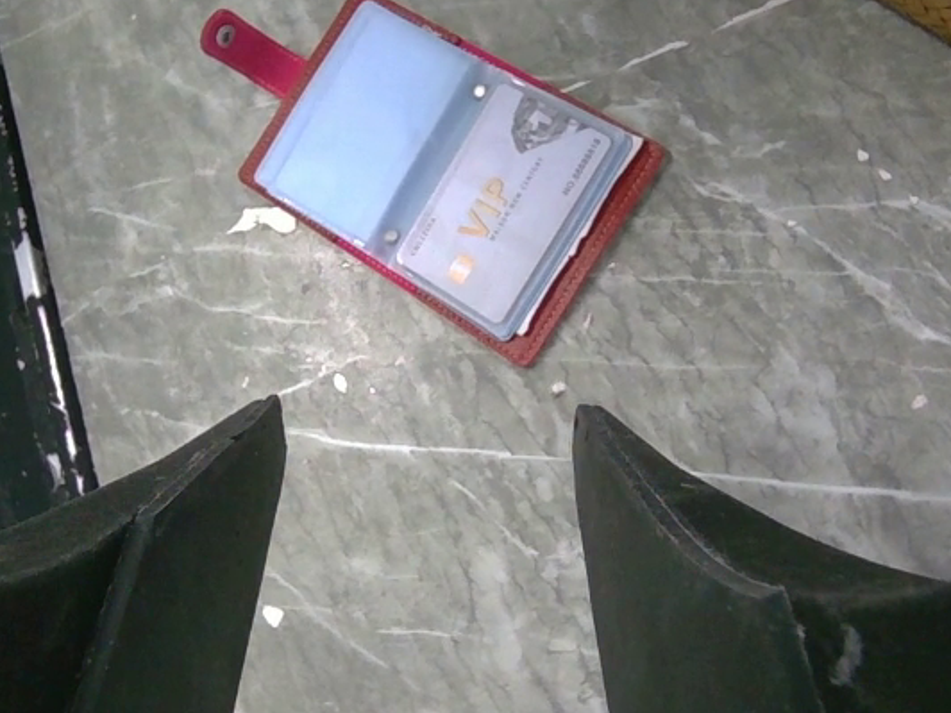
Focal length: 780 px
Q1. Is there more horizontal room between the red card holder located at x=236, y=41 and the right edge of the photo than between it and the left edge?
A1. Yes.

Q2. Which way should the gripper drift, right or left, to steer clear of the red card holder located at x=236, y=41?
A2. Right.

